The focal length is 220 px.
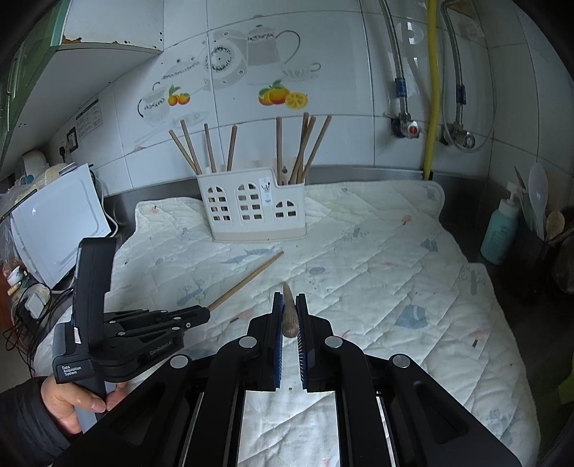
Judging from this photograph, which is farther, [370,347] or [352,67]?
[352,67]

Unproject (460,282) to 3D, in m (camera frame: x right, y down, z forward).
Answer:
(0.268, 0.058, 0.257)

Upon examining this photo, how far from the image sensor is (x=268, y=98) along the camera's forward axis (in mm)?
380

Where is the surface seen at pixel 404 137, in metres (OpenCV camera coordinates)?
(0.244, -0.220, 0.369)

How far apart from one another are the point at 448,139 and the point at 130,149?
80.0cm

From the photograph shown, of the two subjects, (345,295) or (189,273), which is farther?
(189,273)

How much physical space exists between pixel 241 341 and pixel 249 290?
0.796ft

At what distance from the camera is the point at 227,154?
460 millimetres

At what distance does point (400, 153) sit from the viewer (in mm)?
398

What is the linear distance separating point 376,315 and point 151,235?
1.762ft

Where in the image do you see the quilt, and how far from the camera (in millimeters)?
(395, 259), 335 millimeters

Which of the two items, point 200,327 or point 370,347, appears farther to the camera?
point 200,327

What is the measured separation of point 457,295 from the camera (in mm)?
240

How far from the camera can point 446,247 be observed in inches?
13.29

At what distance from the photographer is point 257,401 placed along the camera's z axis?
0.176 metres

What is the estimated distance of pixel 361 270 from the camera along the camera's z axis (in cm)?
32.6

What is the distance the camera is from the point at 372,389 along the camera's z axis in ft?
0.164

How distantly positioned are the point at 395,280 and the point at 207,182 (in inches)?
13.84
